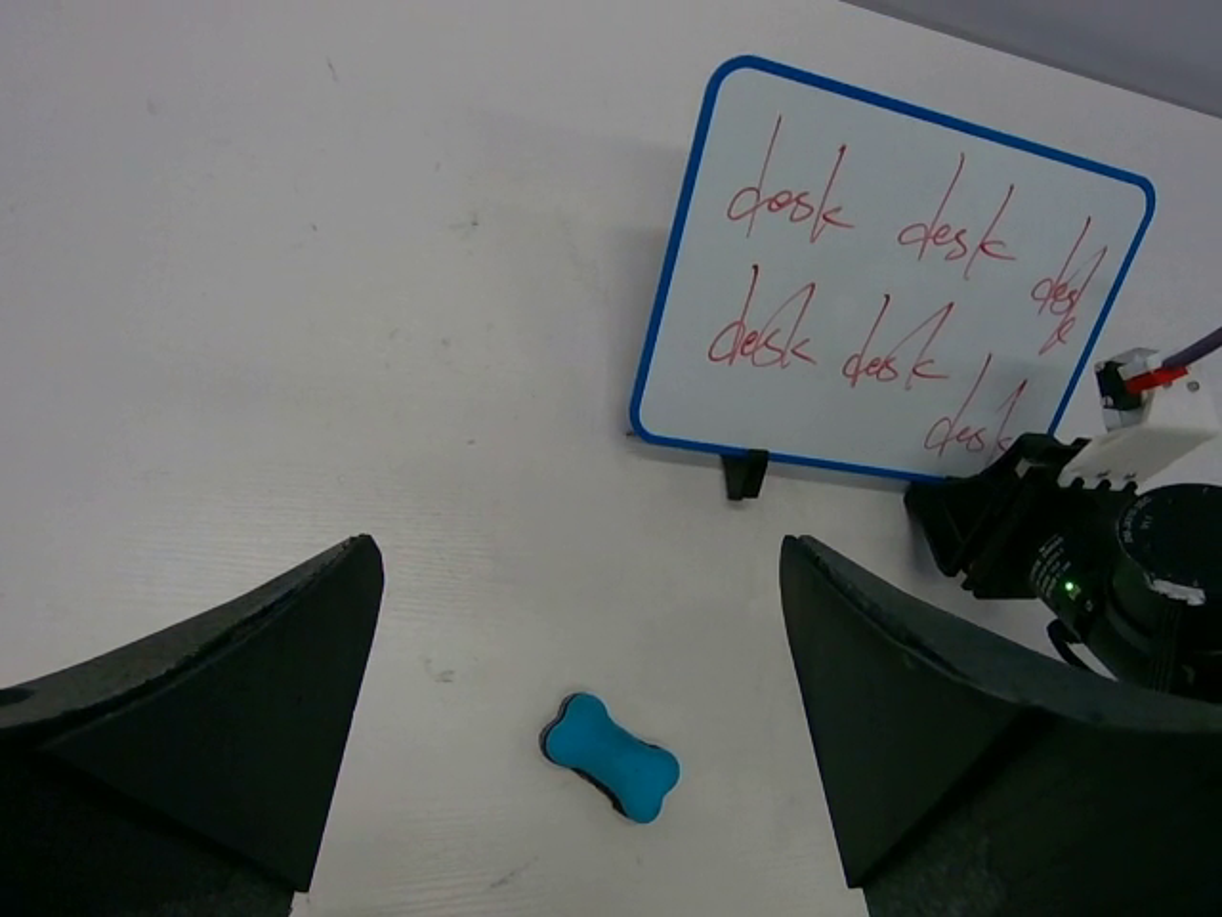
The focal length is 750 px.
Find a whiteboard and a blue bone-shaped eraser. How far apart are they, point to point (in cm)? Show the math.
Whiteboard: at (892, 276), depth ≈ 41.5 cm
Blue bone-shaped eraser: at (583, 740), depth ≈ 38.9 cm
Difference across the image ≈ 30.1 cm
Depth difference = 41.5 − 38.9 = 2.6 cm
Straight-line distance = √(difference across the image² + depth difference²) = √(30.1² + 2.6²) = 30.2 cm
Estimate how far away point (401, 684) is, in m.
0.39
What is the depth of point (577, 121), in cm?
51.7
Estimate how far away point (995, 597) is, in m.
0.44
